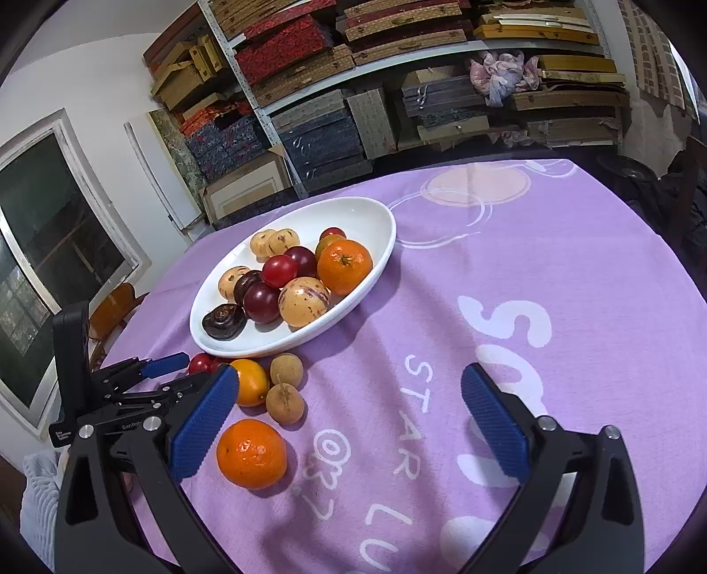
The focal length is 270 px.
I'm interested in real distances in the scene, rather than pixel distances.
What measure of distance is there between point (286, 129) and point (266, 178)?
29.2 centimetres

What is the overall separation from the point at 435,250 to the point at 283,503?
25.2cm

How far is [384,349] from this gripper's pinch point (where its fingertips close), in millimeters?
66

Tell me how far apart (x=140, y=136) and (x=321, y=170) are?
1158mm

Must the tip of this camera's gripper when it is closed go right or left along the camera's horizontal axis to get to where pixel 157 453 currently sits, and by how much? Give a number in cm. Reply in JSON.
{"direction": "left", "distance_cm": 5.4}

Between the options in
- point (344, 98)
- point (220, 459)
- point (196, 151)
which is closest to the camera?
point (220, 459)

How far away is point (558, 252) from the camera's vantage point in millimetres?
192

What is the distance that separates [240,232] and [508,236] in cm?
51.9

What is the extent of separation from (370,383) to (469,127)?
128.1 centimetres

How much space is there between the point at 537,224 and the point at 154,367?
0.435 metres

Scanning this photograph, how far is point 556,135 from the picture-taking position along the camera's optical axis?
2.626 feet

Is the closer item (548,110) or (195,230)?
(548,110)

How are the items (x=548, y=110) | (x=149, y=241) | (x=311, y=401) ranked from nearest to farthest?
(x=311, y=401)
(x=548, y=110)
(x=149, y=241)

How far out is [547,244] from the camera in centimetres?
20.5

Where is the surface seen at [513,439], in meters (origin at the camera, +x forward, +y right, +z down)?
(0.063, 0.050, 0.046)

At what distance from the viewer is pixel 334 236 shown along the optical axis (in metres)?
0.262

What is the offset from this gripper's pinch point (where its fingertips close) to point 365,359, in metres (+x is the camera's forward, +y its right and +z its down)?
(0.065, 0.010, 0.013)

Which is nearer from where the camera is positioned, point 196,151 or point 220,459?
point 220,459

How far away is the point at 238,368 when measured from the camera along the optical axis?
190 mm

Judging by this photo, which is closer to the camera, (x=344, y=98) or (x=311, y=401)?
(x=311, y=401)

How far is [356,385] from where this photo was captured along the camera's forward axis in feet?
0.599

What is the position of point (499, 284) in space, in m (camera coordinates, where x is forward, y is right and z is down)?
(0.198, 0.122, -0.006)

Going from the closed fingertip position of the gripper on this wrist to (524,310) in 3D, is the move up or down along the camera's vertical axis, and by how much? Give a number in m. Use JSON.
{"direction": "up", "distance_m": 0.022}

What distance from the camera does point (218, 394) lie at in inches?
3.57

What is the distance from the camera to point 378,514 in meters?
0.111

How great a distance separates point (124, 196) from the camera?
3.428 ft

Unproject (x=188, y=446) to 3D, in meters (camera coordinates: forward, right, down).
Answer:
(0.064, -0.051, 0.049)
